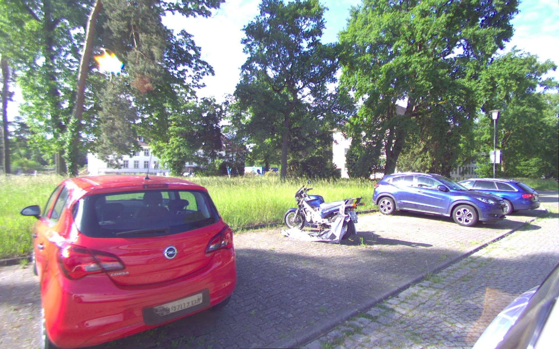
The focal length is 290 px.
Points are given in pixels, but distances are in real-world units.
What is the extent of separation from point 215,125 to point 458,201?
46.3 m

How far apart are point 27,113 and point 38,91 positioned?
4111 mm

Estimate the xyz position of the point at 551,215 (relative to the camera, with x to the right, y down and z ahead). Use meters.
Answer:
(11.22, 1.76, 11.77)

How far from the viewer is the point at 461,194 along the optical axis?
916cm

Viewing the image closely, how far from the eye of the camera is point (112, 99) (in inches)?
698

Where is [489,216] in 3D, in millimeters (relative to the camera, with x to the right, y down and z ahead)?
(6380, 1300, 8607)

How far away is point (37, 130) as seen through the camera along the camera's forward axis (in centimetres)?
2232

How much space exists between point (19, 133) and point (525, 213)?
4446 cm

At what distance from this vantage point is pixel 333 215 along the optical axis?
263 inches

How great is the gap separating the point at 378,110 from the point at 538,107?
37.9 metres

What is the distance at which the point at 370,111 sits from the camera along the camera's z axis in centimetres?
3439

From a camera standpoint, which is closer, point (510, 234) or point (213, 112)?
point (510, 234)

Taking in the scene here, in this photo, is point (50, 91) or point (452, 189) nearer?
point (452, 189)

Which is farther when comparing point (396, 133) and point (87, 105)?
point (396, 133)

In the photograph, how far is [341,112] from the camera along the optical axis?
27.3m

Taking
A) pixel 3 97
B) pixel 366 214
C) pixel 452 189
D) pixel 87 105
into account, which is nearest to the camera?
pixel 452 189

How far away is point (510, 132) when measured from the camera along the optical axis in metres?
54.2

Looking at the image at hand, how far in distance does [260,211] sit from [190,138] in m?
44.9

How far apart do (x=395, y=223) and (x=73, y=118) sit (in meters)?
21.9

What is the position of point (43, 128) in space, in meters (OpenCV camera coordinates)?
(-18.24, -3.20, 22.67)

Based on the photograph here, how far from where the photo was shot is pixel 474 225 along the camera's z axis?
351 inches

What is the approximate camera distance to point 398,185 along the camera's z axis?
10.7m

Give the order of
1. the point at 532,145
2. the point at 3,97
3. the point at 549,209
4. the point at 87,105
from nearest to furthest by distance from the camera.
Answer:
the point at 549,209, the point at 87,105, the point at 3,97, the point at 532,145
